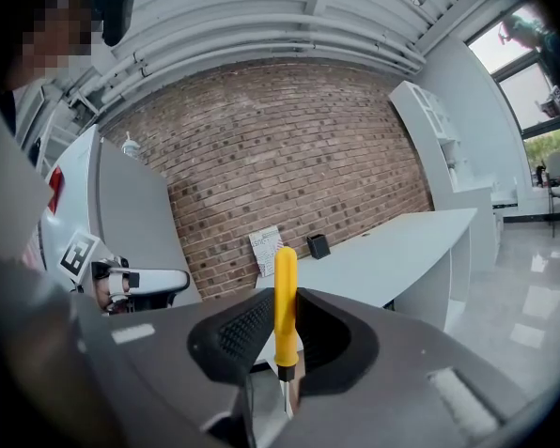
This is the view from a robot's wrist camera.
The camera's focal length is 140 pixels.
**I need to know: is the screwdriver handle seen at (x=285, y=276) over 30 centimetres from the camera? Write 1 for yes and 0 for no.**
0

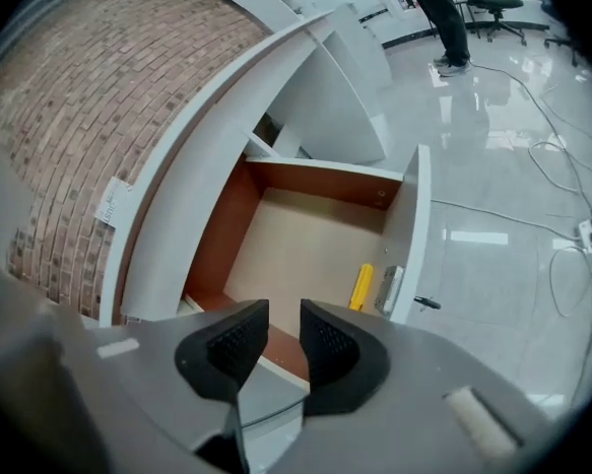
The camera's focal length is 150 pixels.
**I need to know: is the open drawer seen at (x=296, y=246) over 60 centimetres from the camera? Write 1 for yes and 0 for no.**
0

